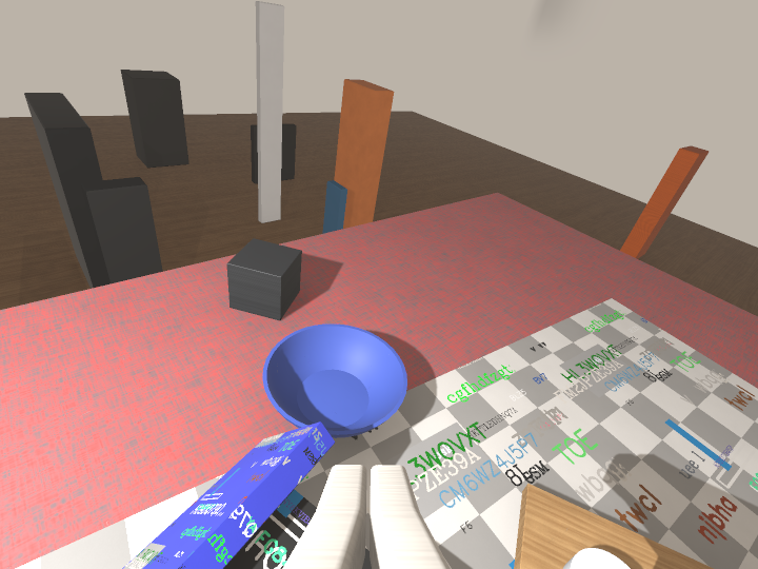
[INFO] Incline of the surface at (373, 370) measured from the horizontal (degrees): 47 degrees
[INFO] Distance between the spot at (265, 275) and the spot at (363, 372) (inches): 5 in
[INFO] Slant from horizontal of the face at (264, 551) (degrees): 0 degrees
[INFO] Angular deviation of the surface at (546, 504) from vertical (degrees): 90 degrees
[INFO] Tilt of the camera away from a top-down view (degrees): 56 degrees
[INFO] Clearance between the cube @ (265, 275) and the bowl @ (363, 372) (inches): 2 in
